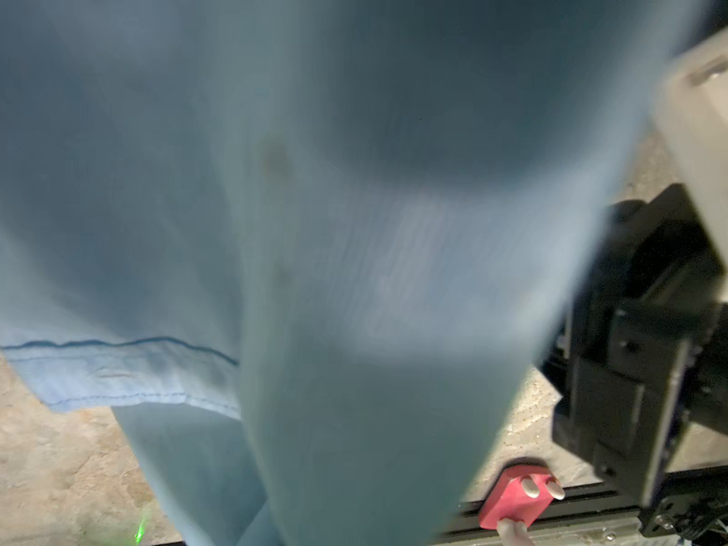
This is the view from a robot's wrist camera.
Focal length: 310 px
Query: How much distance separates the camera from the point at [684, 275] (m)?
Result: That's 0.092 metres.
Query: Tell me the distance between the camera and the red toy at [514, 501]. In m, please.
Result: Its depth is about 0.274 metres.
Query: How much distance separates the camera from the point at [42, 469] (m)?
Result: It's roughly 0.214 metres from the lens.
